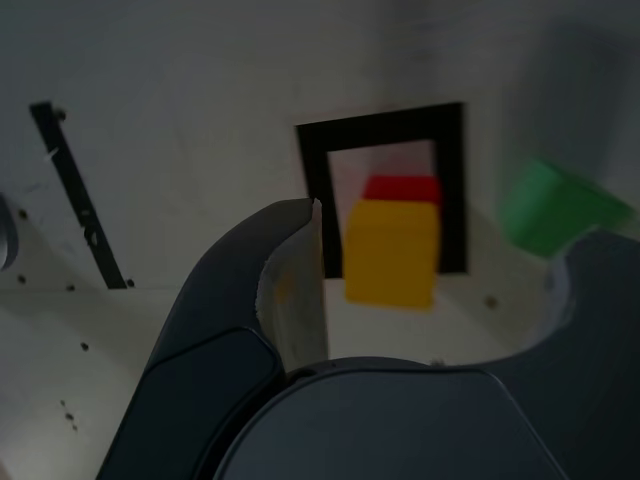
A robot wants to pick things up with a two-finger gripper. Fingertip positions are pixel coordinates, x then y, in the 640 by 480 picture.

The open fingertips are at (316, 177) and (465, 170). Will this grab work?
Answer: No

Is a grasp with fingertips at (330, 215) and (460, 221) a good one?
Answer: Yes

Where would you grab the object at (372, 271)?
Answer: [[333, 234], [455, 244]]

